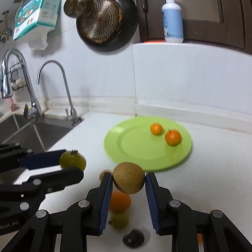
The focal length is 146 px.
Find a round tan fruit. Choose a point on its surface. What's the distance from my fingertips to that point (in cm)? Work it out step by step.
Where the fingertips would meet: at (129, 177), depth ≈ 12.9 cm
Round tan fruit: at (128, 177), depth ≈ 11.0 cm
Forward = object depth - fingertip depth = 11.0 - 12.9 = -1.9 cm
Right of the fingertips ≈ -0.1 cm
Down from the fingertips ≈ -0.5 cm
Distance = sqrt(forward^2 + right^2 + down^2) = sqrt((-1.9)^2 + (-0.1)^2 + (-0.5)^2) = 2.0 cm
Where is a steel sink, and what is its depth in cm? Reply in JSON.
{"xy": [32, 133], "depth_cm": 52.5}
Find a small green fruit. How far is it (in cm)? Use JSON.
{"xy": [118, 220], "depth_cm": 19.0}
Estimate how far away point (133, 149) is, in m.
0.351
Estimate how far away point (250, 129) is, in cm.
35.2
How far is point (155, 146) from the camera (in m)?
0.355
